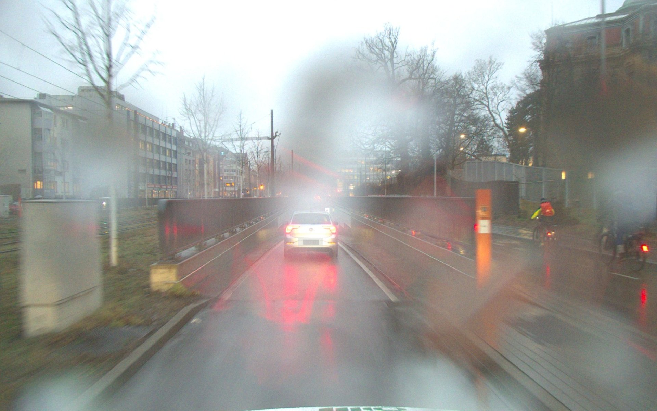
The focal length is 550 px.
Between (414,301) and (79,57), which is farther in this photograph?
(79,57)

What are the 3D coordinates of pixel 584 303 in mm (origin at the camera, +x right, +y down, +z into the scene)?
(3246, 1247, 7148)

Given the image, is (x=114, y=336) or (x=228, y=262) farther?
(x=228, y=262)

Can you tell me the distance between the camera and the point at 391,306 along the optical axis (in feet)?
27.2

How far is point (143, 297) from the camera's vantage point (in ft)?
27.6

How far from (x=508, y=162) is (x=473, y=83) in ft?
54.5

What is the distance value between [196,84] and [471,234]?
13.5 meters

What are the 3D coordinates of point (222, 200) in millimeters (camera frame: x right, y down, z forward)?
(-2982, -33, 14865)

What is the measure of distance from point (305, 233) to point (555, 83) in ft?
136

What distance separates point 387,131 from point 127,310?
58582 mm

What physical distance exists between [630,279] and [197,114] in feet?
48.5

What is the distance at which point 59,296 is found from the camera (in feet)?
19.3

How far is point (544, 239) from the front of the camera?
54.9 ft

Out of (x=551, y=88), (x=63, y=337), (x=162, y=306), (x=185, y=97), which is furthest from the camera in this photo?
(x=551, y=88)

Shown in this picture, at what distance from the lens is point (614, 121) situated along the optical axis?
6320cm

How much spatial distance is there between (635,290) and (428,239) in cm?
467

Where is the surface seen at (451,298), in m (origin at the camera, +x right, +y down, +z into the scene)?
(1.78, 1.39, 8.38)

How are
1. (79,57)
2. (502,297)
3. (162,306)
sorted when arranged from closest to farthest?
1. (162,306)
2. (502,297)
3. (79,57)

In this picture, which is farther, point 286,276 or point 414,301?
point 286,276

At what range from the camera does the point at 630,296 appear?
487 inches

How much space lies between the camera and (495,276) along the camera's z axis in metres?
9.15

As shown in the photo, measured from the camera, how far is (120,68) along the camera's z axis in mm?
10645

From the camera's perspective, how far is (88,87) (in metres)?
10.2
